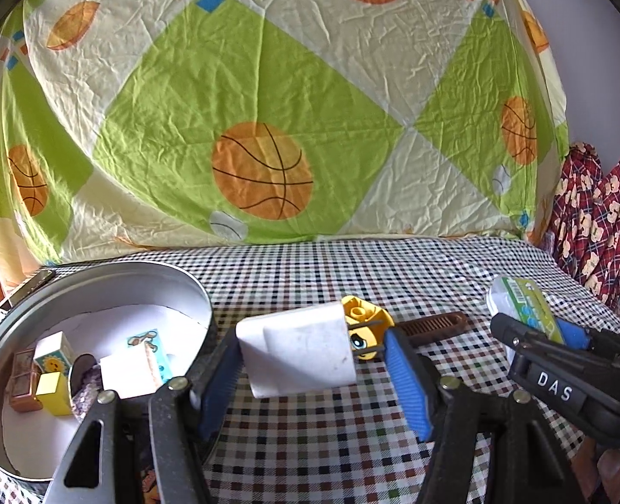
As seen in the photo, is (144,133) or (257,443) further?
(144,133)

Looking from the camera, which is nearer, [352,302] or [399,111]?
[352,302]

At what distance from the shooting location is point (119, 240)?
15.82 inches

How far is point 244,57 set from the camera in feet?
1.004

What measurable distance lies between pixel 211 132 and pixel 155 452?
1.306 feet

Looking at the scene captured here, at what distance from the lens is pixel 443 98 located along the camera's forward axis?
1.216ft

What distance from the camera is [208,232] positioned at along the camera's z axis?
0.440 metres

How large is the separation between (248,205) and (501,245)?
481 mm

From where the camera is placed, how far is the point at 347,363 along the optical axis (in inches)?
3.90

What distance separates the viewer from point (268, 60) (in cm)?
31.5

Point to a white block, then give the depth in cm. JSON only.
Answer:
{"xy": [298, 350], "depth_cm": 10.1}

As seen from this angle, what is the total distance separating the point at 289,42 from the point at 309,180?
232 millimetres

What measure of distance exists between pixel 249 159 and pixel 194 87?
15.0cm

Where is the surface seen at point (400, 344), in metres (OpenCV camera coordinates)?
(0.035, 0.036, 0.093)

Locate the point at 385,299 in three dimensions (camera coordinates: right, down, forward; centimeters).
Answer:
(9.2, 5.7, 30.7)

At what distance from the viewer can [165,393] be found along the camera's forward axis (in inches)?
2.43

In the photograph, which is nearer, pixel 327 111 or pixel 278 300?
pixel 278 300

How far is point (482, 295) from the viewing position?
305 millimetres
